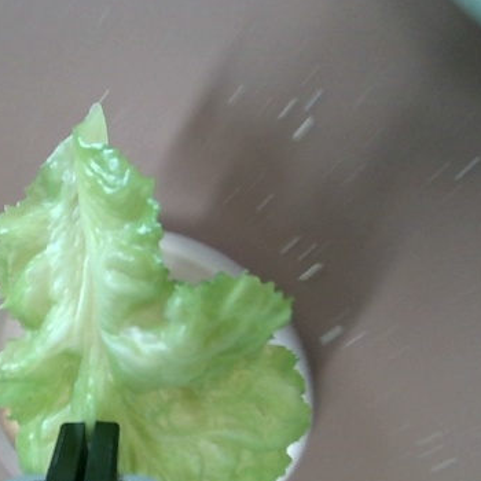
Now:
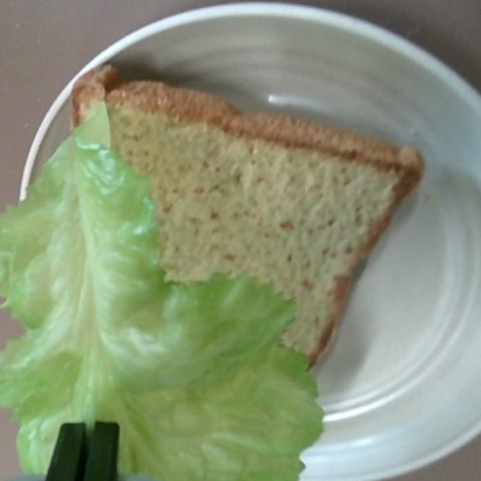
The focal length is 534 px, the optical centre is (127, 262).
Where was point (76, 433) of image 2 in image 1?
on the gripper
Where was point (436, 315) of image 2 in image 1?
hidden
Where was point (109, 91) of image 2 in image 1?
hidden
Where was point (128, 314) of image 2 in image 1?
moved
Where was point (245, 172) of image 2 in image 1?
hidden
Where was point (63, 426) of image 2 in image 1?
on the gripper
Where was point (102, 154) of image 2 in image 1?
moved
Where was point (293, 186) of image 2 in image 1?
hidden
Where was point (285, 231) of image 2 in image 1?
hidden
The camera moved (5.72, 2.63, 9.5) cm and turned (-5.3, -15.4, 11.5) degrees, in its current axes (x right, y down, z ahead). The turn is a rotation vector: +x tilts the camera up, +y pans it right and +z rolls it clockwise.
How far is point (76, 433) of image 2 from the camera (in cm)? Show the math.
Same point in image 1: it moves with the camera, so can't triangulate
Depth ~ 14.9 cm
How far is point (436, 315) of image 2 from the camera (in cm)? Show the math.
Same point in image 1: hidden, so can't triangulate
Depth ~ 18.9 cm
